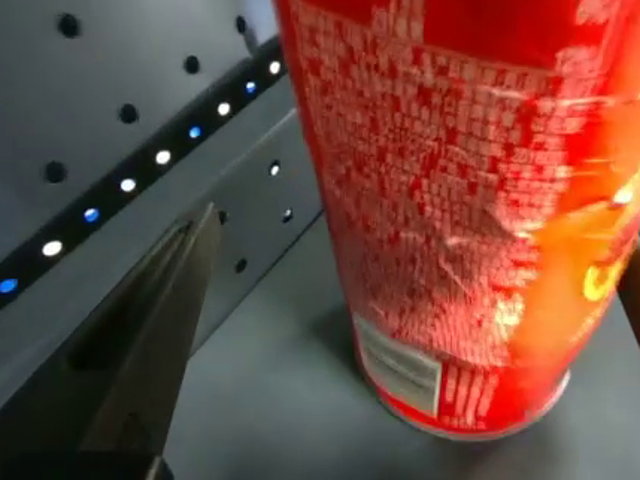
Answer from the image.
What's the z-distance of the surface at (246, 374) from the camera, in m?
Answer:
0.160 m
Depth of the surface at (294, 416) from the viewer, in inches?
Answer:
5.9 in
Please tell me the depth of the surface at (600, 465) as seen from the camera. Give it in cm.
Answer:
12.2 cm
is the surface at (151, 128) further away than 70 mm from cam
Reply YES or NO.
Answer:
YES
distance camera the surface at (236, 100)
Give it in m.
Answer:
0.160 m
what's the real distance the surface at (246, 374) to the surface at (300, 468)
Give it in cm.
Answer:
3.5 cm
